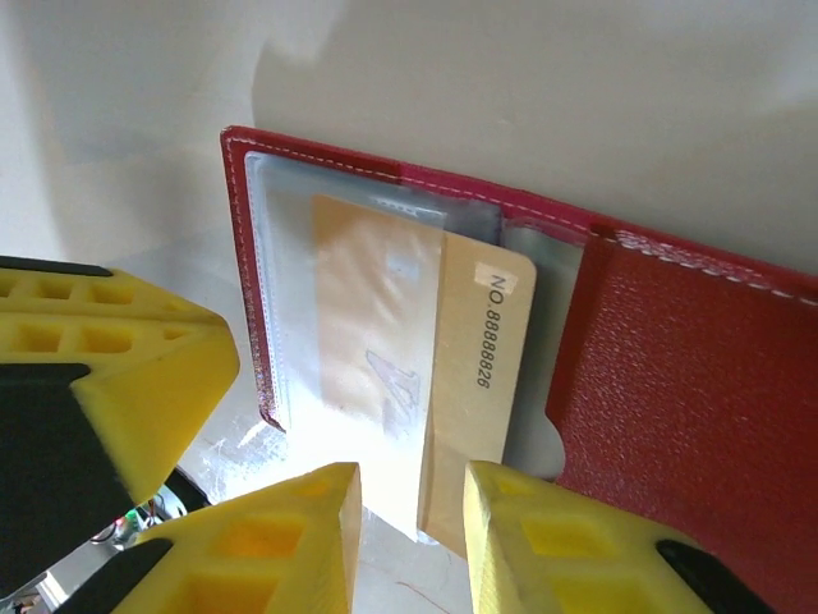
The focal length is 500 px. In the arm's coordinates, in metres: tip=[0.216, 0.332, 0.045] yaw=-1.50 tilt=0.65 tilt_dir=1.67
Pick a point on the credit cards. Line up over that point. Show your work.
Credit cards: pixel (485, 365)
Spot straight below the gripper: (474, 425)
Gap right in the picture ≈ 0.001 m
Gap up in the picture ≈ 0.017 m
Picture right, in the arm's axes = (cos(yaw), sin(yaw)) = (cos(-1.50), sin(-1.50)) = (0.071, -0.997)
Picture up, in the arm's axes = (-sin(yaw), cos(yaw)) = (0.997, 0.071)
Move = gap right × picture right + gap up × picture up = 0.001 × (0.071, -0.997) + 0.017 × (0.997, 0.071) = (0.017, 0.000) m
New position = tip + move = (0.216, 0.332) + (0.017, 0.000) = (0.233, 0.332) m
Length of the move = √(0.017² + 0.000²) = 0.017 m
Lined up before the move (within 0.02 m)? 0.017 < 0.02, so yes
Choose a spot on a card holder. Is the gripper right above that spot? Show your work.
Card holder: pixel (690, 385)
Spot straight below the gripper: (474, 425)
Gap right in the picture ≈ 0.036 m
Gap up in the picture ≈ 0.025 m
Picture right, in the arm's axes = (cos(yaw), sin(yaw)) = (cos(-1.50), sin(-1.50)) = (0.071, -0.997)
Picture up, in the arm's axes = (-sin(yaw), cos(yaw)) = (0.997, 0.071)
Move = gap right × picture right + gap up × picture up = 0.036 × (0.071, -0.997) + 0.025 × (0.997, 0.071) = (0.027, -0.034) m
New position = tip + move = (0.216, 0.332) + (0.027, -0.034) = (0.243, 0.298) m
Length of the move = √(0.027² + (-0.034)²) = 0.043 m
Lined up (within 0.02 m)? 0.043 ≥ 0.02, so no
